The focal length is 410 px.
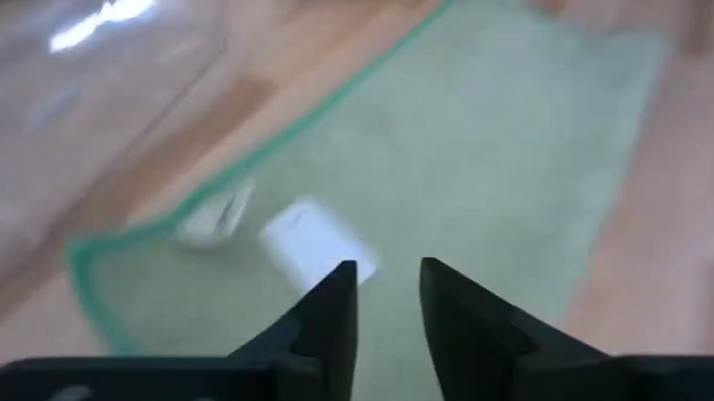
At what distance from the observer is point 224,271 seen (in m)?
0.186

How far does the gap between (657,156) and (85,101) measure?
1.222 feet

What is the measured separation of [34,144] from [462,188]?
24.2 cm

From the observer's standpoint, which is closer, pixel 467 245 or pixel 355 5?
pixel 467 245

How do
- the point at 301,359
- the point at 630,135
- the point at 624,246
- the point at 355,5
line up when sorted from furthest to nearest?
1. the point at 355,5
2. the point at 630,135
3. the point at 624,246
4. the point at 301,359

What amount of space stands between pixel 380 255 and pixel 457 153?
9.2 centimetres

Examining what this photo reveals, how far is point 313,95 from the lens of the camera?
0.272 metres

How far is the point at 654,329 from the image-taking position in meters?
0.195

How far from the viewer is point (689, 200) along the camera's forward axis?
253mm

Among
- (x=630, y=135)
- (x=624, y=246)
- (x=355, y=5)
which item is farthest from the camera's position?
(x=355, y=5)

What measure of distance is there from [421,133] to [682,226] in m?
0.163

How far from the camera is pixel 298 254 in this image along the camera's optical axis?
0.197 metres

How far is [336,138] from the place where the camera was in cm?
24.9

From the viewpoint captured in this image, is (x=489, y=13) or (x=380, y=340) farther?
(x=489, y=13)

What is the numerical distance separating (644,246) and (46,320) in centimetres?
29.7

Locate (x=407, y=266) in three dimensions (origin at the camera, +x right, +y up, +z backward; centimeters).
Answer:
(2.5, -3.3, -20.0)

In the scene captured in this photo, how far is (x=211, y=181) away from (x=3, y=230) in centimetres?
9.7

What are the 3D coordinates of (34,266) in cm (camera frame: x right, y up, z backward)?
(-14.5, -3.0, -17.6)

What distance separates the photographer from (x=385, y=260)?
201 millimetres

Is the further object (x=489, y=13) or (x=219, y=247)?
(x=489, y=13)

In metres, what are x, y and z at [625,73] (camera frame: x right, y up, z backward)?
(0.222, 0.105, -0.336)

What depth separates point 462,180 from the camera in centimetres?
24.0

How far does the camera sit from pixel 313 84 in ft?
0.917
